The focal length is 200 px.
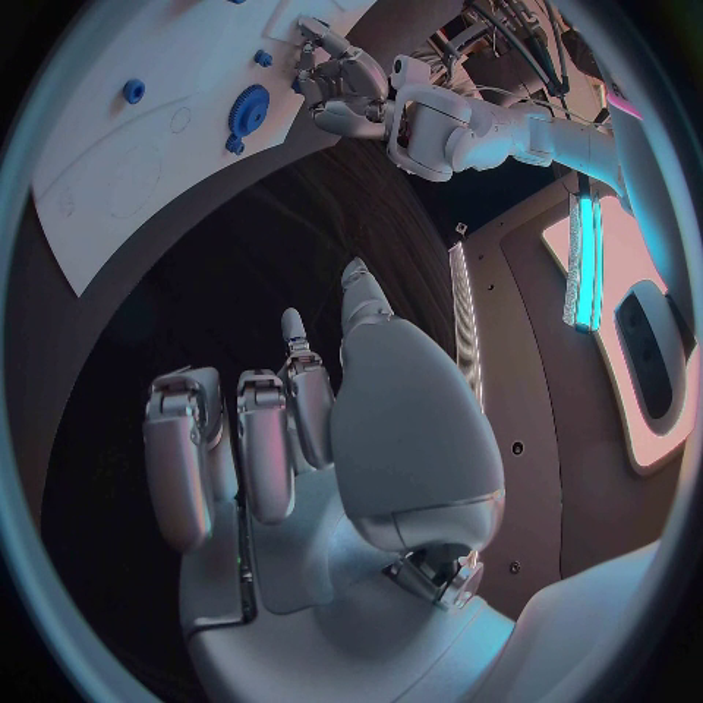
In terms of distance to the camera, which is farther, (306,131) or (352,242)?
(352,242)

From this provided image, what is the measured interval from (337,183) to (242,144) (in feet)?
3.426

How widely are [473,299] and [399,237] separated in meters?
1.047

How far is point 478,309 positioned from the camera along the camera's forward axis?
1.703 meters

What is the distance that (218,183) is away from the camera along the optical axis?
24.2 cm

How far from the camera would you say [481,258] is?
6.441 feet

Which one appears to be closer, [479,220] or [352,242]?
[352,242]

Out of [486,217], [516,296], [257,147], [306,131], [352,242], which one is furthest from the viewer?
[486,217]

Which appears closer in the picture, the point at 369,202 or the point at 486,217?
the point at 369,202

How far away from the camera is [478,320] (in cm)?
165.2

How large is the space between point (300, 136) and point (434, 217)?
9.089 feet

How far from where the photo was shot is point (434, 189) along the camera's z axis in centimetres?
220.7

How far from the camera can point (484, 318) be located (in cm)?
160.2

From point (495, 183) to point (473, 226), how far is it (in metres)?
0.602

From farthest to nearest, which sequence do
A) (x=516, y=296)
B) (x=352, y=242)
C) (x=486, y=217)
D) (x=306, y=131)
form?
1. (x=486, y=217)
2. (x=516, y=296)
3. (x=352, y=242)
4. (x=306, y=131)

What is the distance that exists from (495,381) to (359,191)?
1.515m

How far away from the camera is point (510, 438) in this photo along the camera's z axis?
99.7 cm

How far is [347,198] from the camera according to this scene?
1.080 m

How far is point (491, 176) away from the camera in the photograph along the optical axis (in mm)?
1739

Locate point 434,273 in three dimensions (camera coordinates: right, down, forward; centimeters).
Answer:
(89.3, -62.4, 181.0)

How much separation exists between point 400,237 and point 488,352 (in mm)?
1064

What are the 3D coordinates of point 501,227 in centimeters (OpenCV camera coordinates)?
(197.0, -124.2, 184.7)

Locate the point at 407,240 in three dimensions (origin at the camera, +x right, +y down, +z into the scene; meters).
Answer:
(0.536, -0.752, 1.544)
